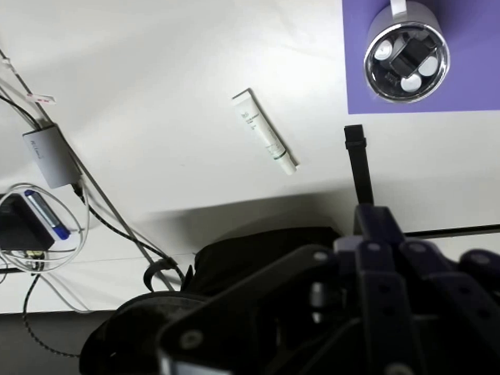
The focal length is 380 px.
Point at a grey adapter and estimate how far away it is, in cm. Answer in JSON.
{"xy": [52, 155], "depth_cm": 65.1}
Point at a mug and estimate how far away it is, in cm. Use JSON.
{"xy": [406, 63], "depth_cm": 39.4}
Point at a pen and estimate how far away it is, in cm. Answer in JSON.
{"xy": [46, 213], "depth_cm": 76.6}
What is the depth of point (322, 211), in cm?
66.9
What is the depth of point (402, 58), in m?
0.39
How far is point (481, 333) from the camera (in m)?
0.08
